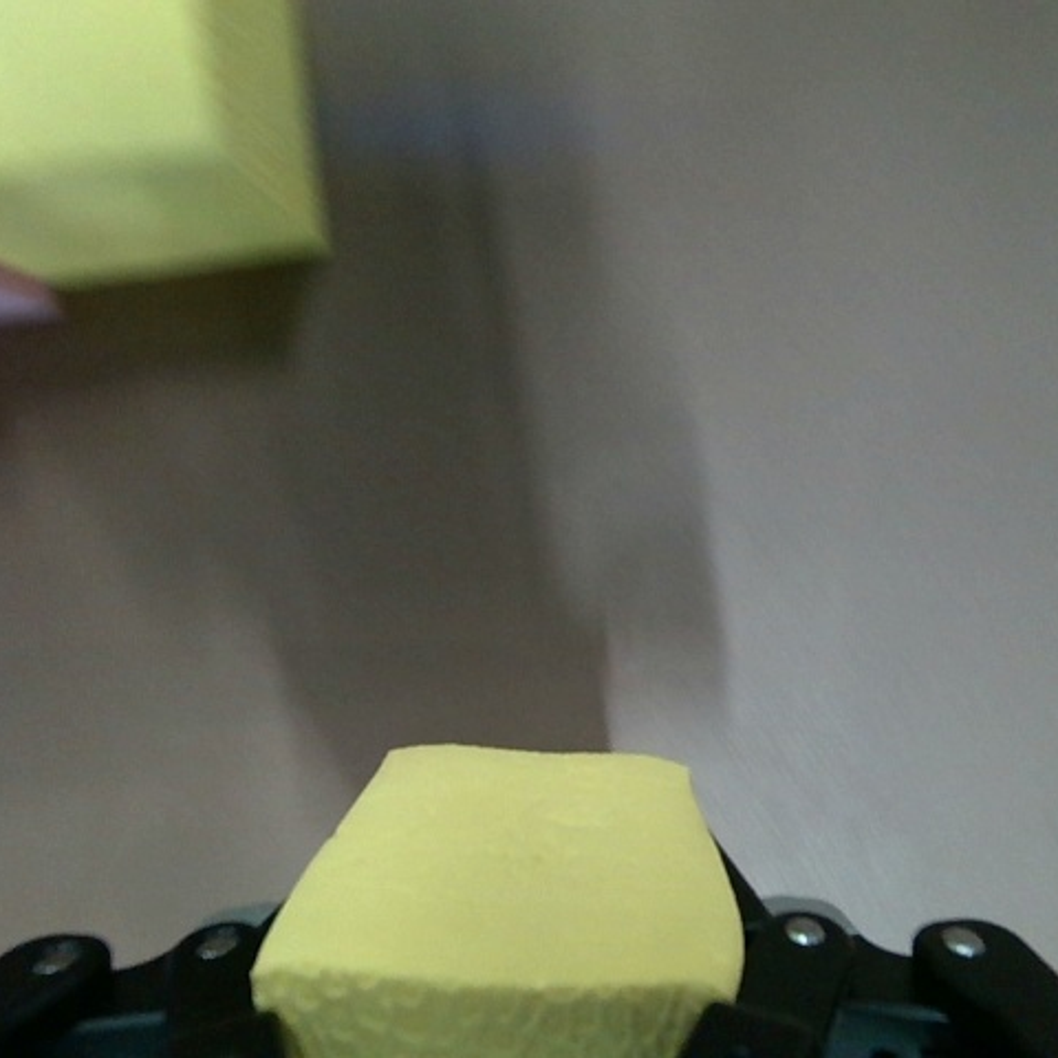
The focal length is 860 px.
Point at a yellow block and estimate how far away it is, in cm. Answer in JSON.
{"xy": [505, 902], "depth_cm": 10.4}
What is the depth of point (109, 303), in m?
0.194
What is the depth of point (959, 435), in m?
0.197
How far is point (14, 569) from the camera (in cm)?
19.7
